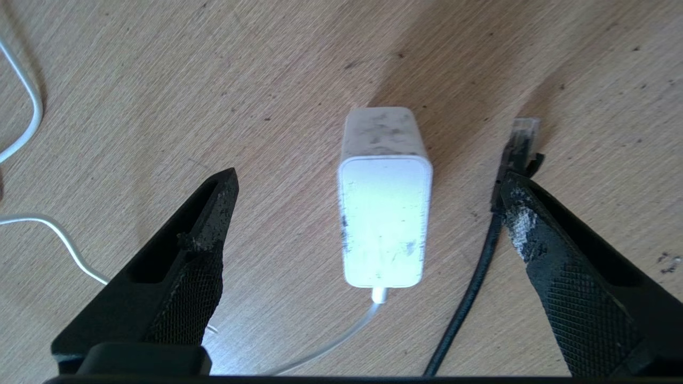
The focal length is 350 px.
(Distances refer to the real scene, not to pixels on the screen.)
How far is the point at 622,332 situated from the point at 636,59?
0.123 metres

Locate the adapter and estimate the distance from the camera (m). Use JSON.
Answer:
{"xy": [384, 213], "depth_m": 0.092}

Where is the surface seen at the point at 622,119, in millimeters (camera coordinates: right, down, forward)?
(117, -32, 142)

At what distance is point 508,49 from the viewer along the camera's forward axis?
0.139m

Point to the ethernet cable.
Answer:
(483, 256)

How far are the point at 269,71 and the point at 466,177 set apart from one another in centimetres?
9.9

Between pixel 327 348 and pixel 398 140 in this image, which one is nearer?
pixel 398 140

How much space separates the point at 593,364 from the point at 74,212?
223 mm

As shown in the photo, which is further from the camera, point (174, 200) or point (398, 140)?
point (174, 200)

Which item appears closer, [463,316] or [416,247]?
[416,247]

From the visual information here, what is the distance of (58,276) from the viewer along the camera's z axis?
0.627ft

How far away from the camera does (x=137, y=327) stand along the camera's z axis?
0.198 ft

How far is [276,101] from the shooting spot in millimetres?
154

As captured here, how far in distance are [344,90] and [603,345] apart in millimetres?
123

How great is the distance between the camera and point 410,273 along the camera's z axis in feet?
0.344

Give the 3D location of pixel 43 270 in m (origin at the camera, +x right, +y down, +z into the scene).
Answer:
(-0.167, 0.042, 0.191)

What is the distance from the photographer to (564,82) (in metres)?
0.140

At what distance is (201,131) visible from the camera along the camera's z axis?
16.1 cm

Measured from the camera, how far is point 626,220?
0.155 metres
